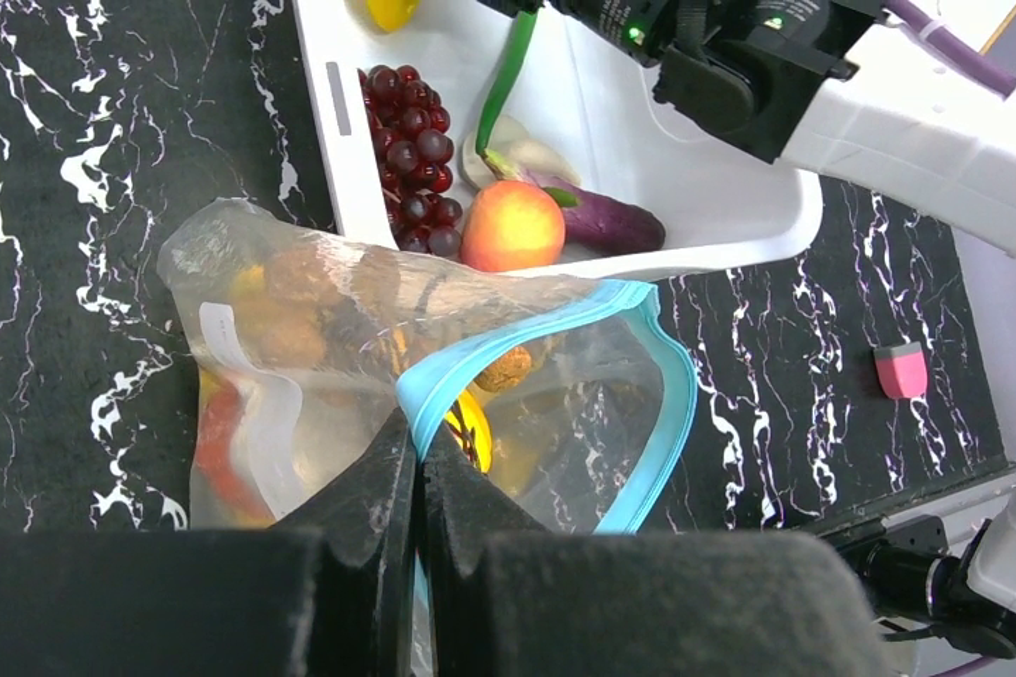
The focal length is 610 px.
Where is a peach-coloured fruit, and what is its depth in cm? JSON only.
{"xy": [515, 217], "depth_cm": 39.6}
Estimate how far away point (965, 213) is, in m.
0.279
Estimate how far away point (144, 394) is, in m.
0.377
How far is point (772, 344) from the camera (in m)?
0.558
